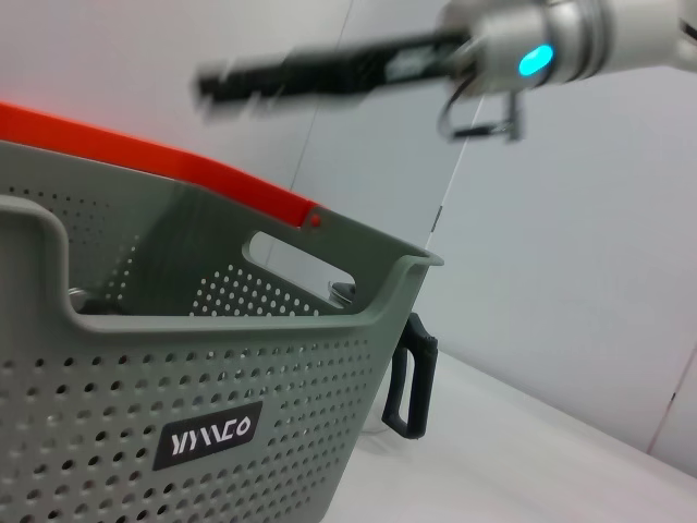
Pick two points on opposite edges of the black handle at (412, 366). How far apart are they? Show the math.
True size ≈ 10.5 cm
Endpoints: (402, 436), (420, 319)
Size in the image = sqrt((420 - 402)^2 + (436 - 319)^2) = 118 px
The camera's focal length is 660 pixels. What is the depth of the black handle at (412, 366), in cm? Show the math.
Distance from the camera = focal length * true size / size in the image = 660 * 10.5 / 118 = 58.7 cm
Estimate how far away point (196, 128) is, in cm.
55.8
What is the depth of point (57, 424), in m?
0.229
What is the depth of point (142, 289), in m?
0.533
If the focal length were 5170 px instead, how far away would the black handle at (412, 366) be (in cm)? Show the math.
Distance from the camera = focal length * true size / size in the image = 5170 * 10.5 / 118 = 460.0 cm
